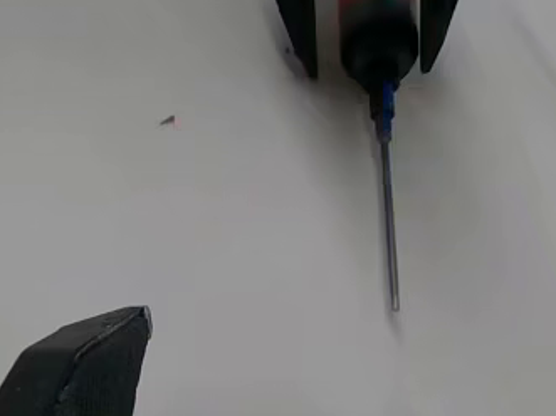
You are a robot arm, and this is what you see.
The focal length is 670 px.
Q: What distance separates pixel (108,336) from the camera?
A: The camera depth at pixel (108,336) is 84 millimetres.
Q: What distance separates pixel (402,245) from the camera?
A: The camera depth at pixel (402,245) is 272 millimetres.
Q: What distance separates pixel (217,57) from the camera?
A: The camera depth at pixel (217,57) is 302 millimetres.
